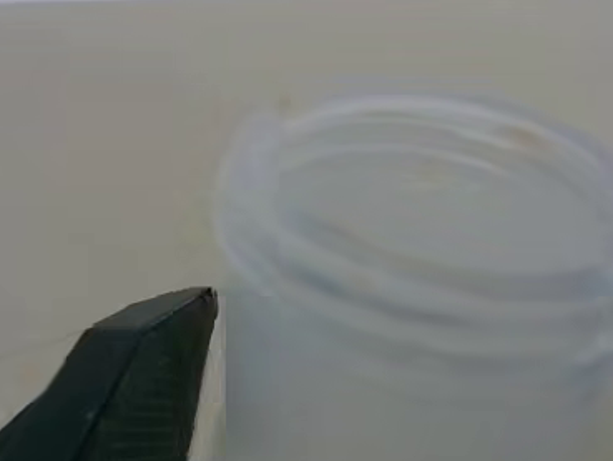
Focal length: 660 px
### Verify: point x=147, y=315 has smaller depth from the camera than point x=87, y=451. Yes or no?
No

### I need to know which is nearer the camera, point x=175, y=300 or point x=72, y=448. Tell me briefly.
Closer: point x=72, y=448

### Point x=175, y=300 from point x=171, y=350, distance, in centimeters? Tell me briefly.
roughly 1 cm

